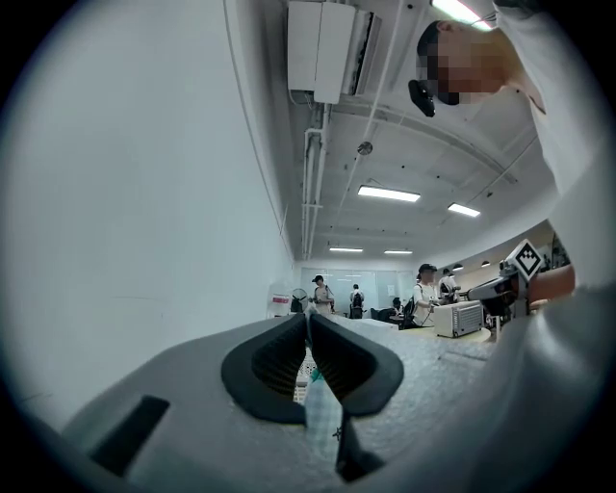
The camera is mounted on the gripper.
Checking: how far is the point at (x=286, y=203) from my camera right now? Tell me briefly.
The camera is 2.81 metres from the point at (x=286, y=203).
Depth reading at the point at (x=360, y=171)? Tell me briefly.
Approximately 2.93 metres.
Estimate how far from the lens the point at (x=192, y=309) is. Tell me briefly.
0.48 metres from the camera.
So how far away from us is the point at (x=340, y=274) in this picture? Tell me briefly.
Somewhere near 5.41 metres.
Tell me how far into the scene the point at (x=200, y=129) sits, measured from the camera. Tell me briefly.
That's 0.41 metres.
Is the point at (x=380, y=295) in excess of 2.9 metres from the lens? (Y/N)
Y.
